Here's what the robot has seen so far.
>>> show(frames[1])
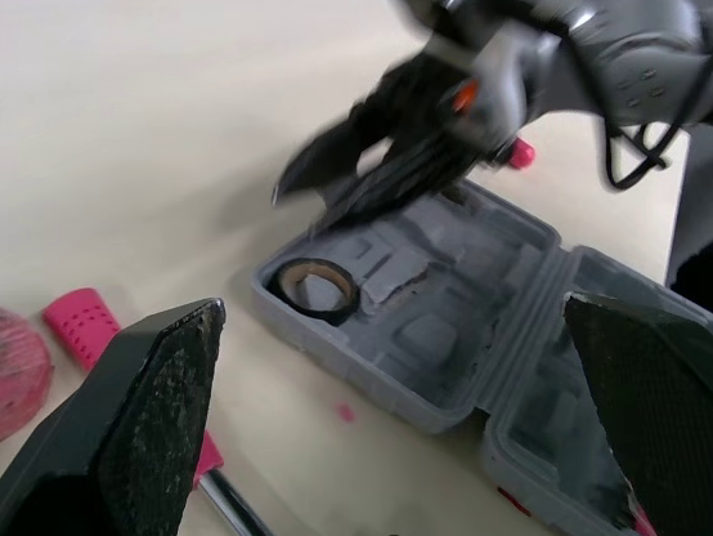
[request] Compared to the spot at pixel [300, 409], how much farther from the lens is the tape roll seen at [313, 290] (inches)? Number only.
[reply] 1.4
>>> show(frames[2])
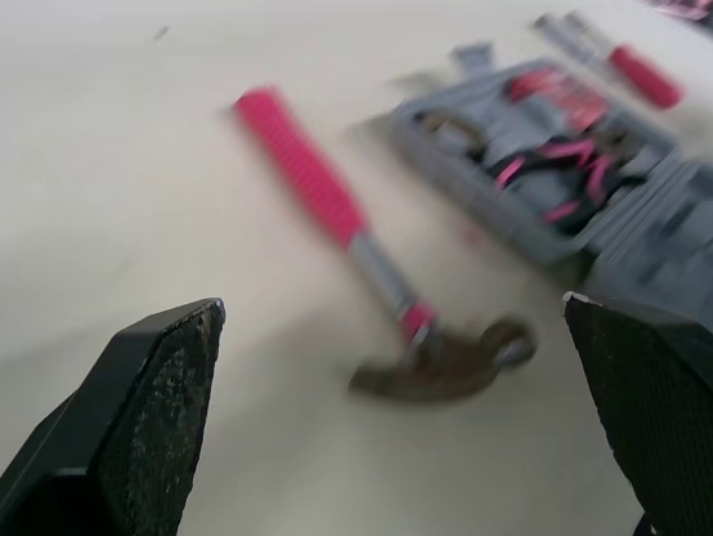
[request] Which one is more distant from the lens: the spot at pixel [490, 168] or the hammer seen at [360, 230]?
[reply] spot at pixel [490, 168]
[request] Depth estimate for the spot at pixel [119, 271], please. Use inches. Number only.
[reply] 6.2
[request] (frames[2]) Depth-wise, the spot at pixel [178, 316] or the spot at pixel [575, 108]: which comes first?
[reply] spot at pixel [178, 316]
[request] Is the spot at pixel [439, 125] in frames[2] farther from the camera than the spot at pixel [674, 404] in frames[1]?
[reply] yes
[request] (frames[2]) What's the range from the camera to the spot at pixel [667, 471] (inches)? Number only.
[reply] 2.8
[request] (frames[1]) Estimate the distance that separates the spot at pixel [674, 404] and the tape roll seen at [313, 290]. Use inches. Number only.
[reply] 7.2
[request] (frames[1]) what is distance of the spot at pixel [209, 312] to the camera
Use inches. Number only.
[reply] 3.9
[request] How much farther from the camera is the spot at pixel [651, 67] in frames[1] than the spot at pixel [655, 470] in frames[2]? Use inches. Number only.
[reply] 6.4
